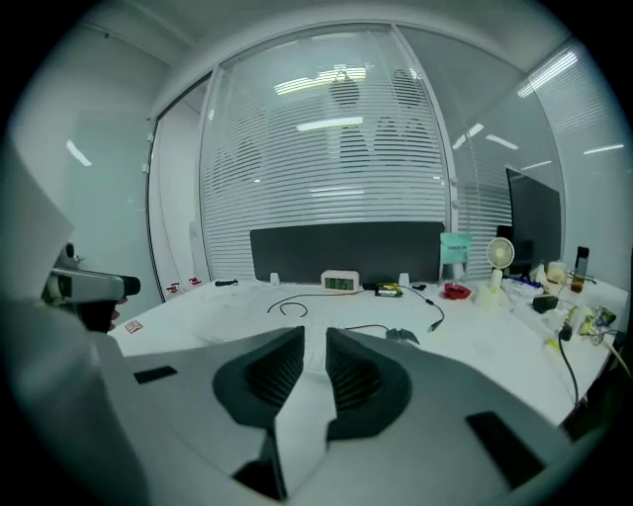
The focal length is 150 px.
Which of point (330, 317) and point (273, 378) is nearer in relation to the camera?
point (273, 378)

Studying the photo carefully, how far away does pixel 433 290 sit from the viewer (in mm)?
471

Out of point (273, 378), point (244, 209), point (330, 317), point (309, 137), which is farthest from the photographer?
point (244, 209)

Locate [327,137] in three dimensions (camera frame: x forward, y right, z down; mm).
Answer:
(561, 46, -506)

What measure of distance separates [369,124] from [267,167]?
504 mm

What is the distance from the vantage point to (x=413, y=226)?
493mm

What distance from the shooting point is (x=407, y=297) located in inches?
17.78

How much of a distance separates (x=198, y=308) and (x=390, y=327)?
2.011 feet

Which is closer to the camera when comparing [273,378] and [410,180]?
[273,378]

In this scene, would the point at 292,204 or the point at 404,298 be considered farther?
the point at 292,204

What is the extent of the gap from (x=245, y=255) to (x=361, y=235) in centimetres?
56.6

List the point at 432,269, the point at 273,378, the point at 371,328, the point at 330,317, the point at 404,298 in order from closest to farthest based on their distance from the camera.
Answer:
1. the point at 273,378
2. the point at 371,328
3. the point at 330,317
4. the point at 404,298
5. the point at 432,269

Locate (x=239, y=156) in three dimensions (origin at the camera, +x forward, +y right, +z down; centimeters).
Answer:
(64.8, -40.4, -50.2)

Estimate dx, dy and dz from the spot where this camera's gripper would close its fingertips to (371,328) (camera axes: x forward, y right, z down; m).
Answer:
(0.226, 0.140, 0.134)

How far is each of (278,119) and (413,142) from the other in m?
0.64

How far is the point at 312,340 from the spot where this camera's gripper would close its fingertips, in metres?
0.21

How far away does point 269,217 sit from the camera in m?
0.67

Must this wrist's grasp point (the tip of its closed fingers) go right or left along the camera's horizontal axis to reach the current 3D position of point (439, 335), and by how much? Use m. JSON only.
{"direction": "right", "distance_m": 0.289}

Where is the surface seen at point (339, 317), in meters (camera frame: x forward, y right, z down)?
(0.391, 0.062, 0.180)

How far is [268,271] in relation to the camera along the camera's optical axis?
64.8 cm

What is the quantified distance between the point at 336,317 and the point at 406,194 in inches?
21.40

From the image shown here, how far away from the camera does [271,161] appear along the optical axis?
0.62 metres

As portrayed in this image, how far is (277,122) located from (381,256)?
2.606ft

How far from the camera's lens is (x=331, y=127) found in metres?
0.55

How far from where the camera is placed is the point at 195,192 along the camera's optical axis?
69.1 cm

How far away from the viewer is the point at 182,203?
1422 mm

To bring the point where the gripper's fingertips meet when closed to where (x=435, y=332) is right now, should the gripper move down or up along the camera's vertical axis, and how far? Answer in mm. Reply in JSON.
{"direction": "down", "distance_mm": 136}
